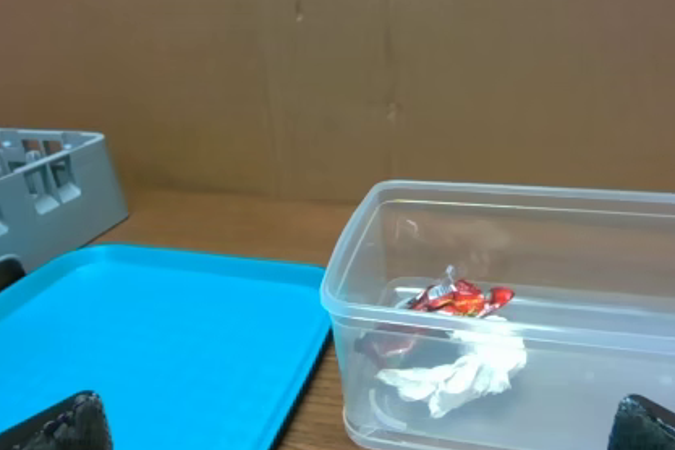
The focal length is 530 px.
find the forward offset of the white tissue near (466, 379) from the fingertips along the tool axis
Report lengths in cm. Number only.
Answer: 14.9
what's the side-to-side gap from the fingers to the white tissue near (466, 379)
Report lengths in cm. Number only. Use signs: + is right.
Answer: 5.7
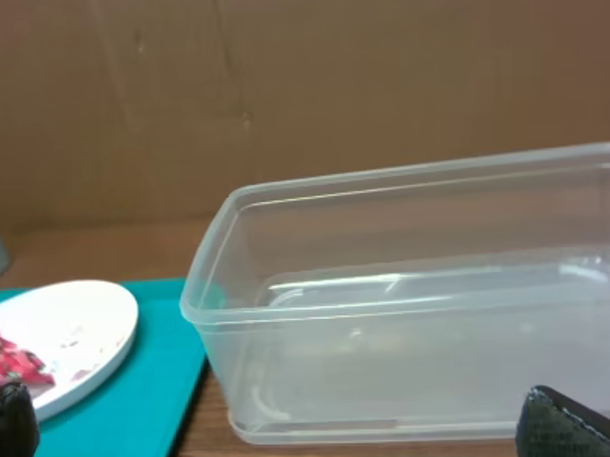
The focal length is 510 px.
find the forward offset of the red wrapper near (3, 362) from the fingertips along the tool axis
Report lengths in cm. Number only.
Answer: 24.5
what's the side-to-side gap from the fingers to the plate near (69, 320)
Report lengths in cm. Number only. Use signs: + is right.
Answer: -19.4
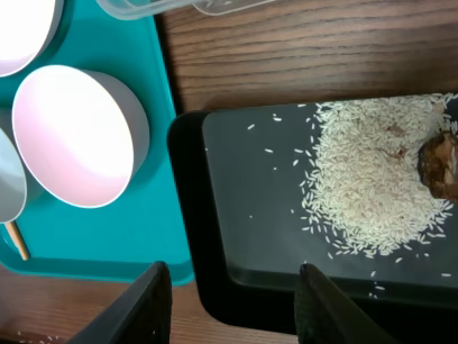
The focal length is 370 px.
find the forward offset of the small brown food scrap near (442, 166) from the fingertips along the tool axis
Report lengths in cm. Number only.
Answer: 13.0
what's the side-to-side gap from the fingers to the small brown food scrap near (442, 166)
Report lengths in cm. Number only. Use signs: + is right.
Answer: 13.1
